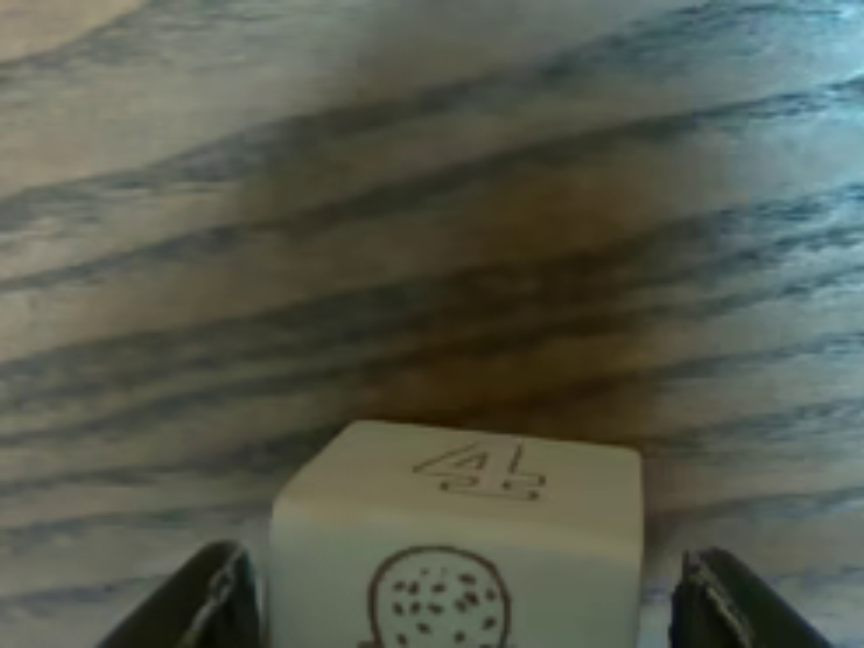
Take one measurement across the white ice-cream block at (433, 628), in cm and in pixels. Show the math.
True span: about 2.8 cm
Edges: (272, 622), (635, 637)
Span in the image = sqrt((635 - 272)^2 + (637 - 622)^2) = 363 px
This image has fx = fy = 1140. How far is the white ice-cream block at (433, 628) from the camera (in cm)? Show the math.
Distance from the camera = focal length * true span / span in the image = 1140 * 2.8 / 363 = 8.8 cm
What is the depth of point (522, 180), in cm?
11.8
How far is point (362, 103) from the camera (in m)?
0.121
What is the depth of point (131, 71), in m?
0.125
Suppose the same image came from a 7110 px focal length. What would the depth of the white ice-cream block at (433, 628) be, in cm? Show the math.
Distance from the camera = focal length * true span / span in the image = 7110 * 2.8 / 363 = 54.8 cm
